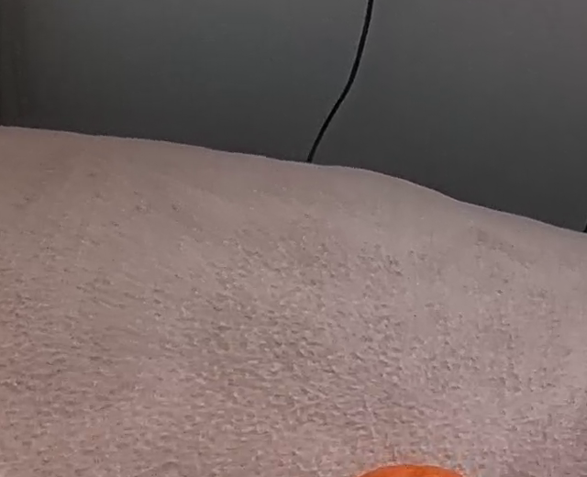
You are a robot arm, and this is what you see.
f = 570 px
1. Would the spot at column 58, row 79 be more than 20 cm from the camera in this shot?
yes
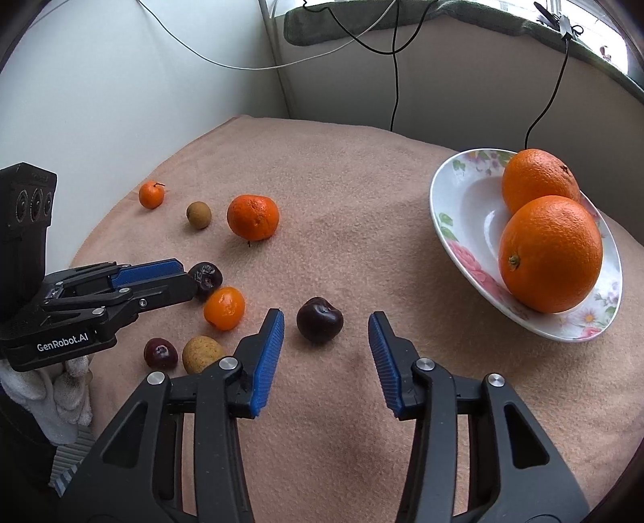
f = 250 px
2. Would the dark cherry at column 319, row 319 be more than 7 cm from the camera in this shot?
yes
